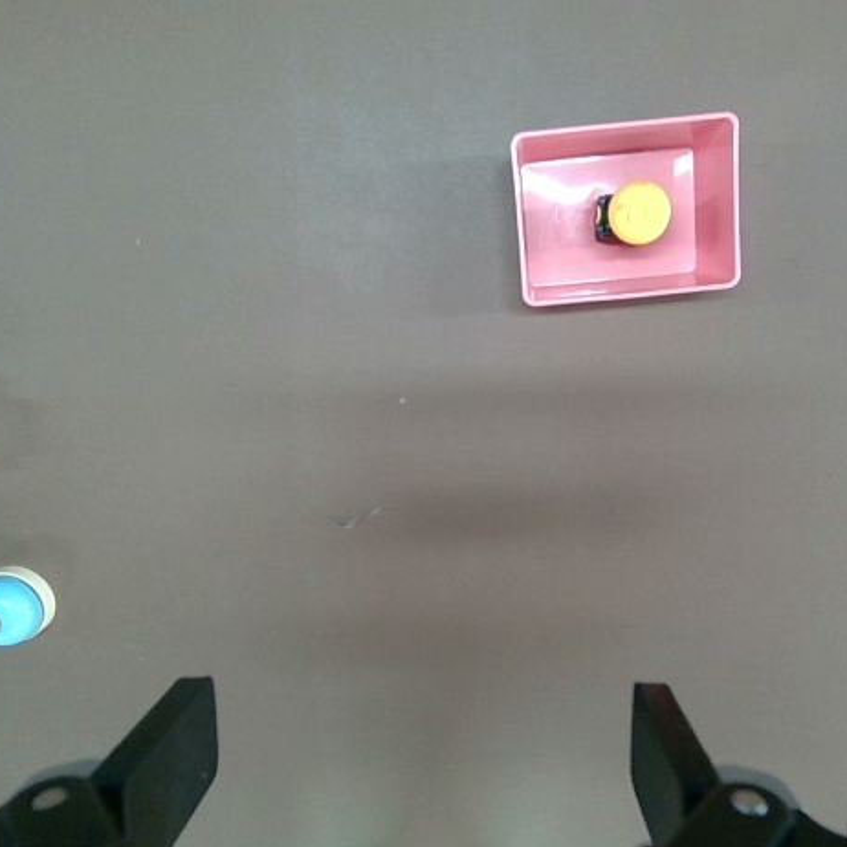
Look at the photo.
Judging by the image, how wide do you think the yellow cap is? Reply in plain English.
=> 3.9 centimetres or so.
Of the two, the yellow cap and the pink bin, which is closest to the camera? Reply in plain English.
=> The yellow cap is nearer.
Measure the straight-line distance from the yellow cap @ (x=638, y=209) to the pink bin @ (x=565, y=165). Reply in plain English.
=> About 9.4 centimetres.
